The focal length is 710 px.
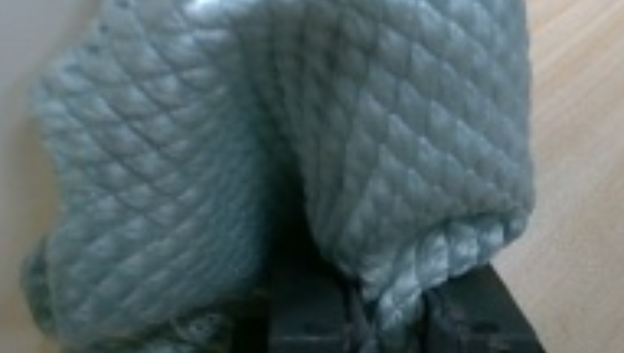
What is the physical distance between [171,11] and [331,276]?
0.04 m

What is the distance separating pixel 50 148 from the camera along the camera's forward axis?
3.11 inches

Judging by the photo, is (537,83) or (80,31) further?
(537,83)

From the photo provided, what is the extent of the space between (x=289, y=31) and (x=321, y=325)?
0.03 m

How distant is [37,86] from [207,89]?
0.02 meters

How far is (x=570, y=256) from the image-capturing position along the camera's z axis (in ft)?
0.58

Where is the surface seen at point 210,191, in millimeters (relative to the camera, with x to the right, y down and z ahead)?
(-12, 2, 87)

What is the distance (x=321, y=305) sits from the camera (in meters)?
0.08

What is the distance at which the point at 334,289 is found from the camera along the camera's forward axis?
0.09 meters

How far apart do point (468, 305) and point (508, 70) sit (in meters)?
0.03

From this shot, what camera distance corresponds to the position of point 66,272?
0.275ft

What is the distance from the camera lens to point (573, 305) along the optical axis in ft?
0.56

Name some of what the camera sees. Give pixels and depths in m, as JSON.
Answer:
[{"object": "cloth", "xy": [357, 83], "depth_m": 0.080}]

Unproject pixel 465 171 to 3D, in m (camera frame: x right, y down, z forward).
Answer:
(0.018, 0.000, 0.084)

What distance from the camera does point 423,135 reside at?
0.268 feet

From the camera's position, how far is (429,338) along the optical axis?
0.08m

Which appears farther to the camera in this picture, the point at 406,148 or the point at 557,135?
the point at 557,135

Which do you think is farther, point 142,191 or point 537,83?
point 537,83
